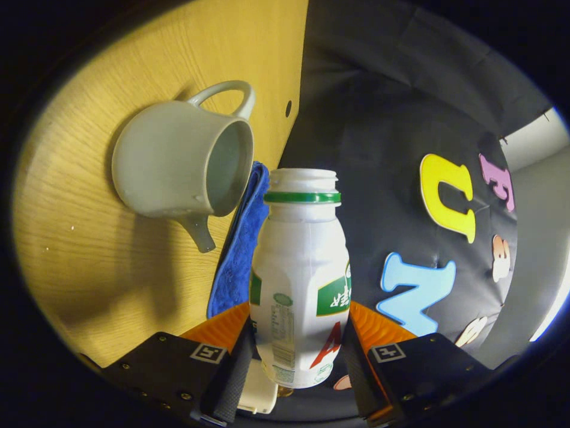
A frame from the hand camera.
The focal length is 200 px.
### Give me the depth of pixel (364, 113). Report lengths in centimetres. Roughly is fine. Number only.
53

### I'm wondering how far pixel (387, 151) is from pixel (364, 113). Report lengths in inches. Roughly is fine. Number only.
7

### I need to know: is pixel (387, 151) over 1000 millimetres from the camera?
no

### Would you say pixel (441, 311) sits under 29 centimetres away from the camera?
no

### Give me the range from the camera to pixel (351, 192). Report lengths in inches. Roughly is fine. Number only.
20

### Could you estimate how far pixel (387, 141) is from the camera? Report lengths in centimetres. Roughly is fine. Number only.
54

